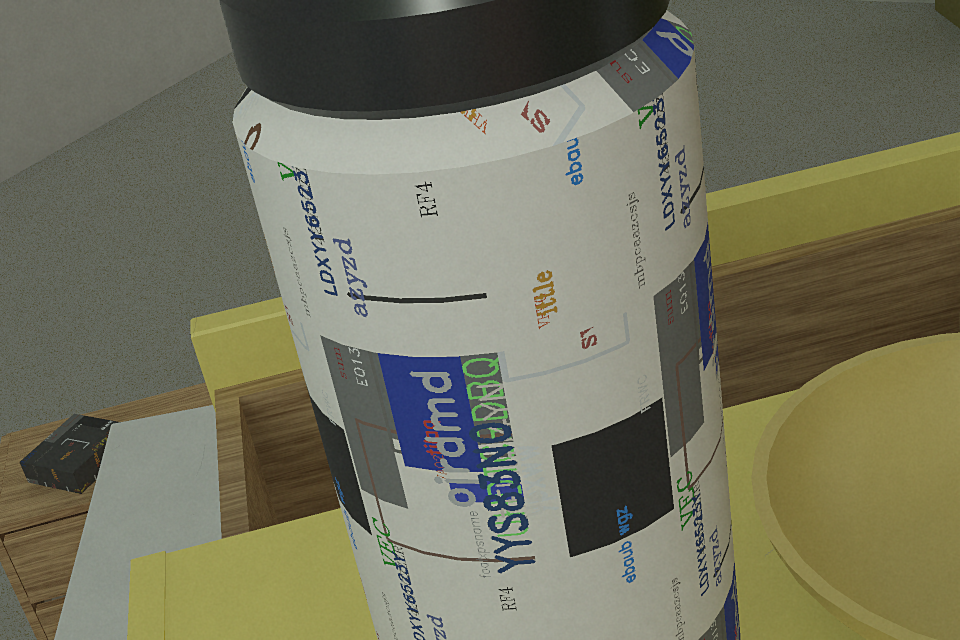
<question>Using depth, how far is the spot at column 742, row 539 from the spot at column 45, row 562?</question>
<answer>116.1 cm</answer>
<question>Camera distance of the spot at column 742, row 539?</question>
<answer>28.4 cm</answer>
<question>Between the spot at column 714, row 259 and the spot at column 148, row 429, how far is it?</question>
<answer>51.9 cm</answer>
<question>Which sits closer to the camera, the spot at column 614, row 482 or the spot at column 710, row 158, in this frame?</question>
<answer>The spot at column 614, row 482</answer>
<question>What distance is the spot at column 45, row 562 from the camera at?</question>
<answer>131.3 cm</answer>
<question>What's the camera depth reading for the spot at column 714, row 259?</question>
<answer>45.0 cm</answer>
